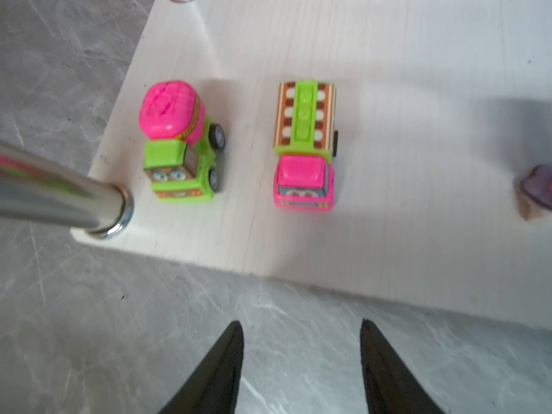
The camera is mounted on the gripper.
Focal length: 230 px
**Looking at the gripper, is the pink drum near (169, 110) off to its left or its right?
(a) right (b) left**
(b) left

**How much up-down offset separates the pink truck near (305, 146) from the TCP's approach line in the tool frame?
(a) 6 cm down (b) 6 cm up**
(b) 6 cm up

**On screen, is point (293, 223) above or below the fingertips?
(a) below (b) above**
(b) above

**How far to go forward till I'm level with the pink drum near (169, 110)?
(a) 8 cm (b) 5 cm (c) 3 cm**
(b) 5 cm

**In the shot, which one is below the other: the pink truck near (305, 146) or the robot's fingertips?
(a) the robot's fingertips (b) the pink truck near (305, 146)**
(a) the robot's fingertips

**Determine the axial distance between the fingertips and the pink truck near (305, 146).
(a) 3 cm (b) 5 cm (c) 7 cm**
(a) 3 cm

